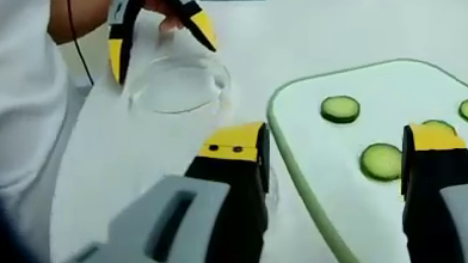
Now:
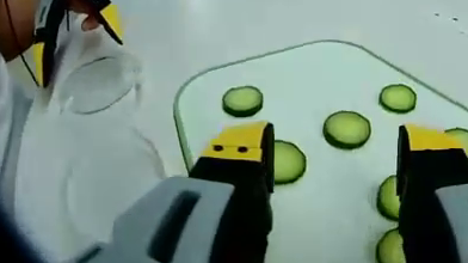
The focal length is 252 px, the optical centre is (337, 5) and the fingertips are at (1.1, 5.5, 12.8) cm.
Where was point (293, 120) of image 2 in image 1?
[388, 126]
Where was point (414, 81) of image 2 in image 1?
out of view
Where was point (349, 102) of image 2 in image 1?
[435, 113]
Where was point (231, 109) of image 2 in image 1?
[330, 115]
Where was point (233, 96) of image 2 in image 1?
[331, 104]
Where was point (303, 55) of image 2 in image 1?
[387, 71]
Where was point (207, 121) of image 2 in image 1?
[305, 128]
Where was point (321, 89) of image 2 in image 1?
[407, 100]
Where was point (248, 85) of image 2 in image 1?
[345, 95]
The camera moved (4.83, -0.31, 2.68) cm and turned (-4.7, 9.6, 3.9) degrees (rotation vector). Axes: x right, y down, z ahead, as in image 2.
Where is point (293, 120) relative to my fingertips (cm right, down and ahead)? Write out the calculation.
Same point in image 1: (388, 126)
Lens distortion: too large to triangulate
Estimated depth: about 16.9 cm
Right of the camera: about -3.2 cm
Down from the camera: about 8.4 cm
From the fingertips = (right, down, depth) - fingertips = (-3.2, 8.4, 16.9) - (1.1, 5.5, 12.8) = (-4.3, 2.9, 4.1) cm
If I closed now, would that point be between the fingertips? no
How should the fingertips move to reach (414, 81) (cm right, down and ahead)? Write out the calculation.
Same point in image 1: out of view, so can't triangulate
Estimated depth: about 22.3 cm
Right of the camera: about 7.4 cm
Down from the camera: about 7.2 cm
From the fingertips = (right, down, depth) - fingertips = (7.4, 7.2, 22.3) - (1.1, 5.5, 12.8) = (6.3, 1.7, 9.5) cm
If I closed now, would that point be between the fingertips? no
